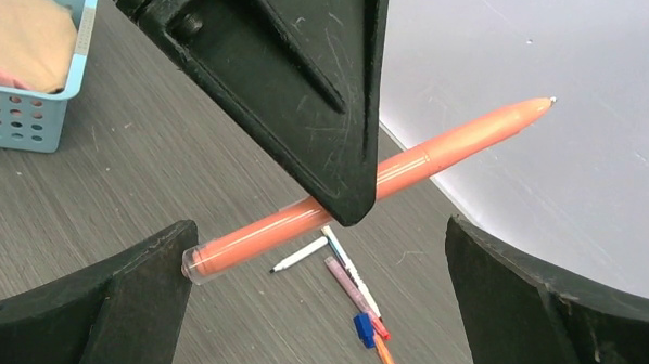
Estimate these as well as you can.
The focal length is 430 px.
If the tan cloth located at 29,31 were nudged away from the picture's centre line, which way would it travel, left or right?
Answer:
left
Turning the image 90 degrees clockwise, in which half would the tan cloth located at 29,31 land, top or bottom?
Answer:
top
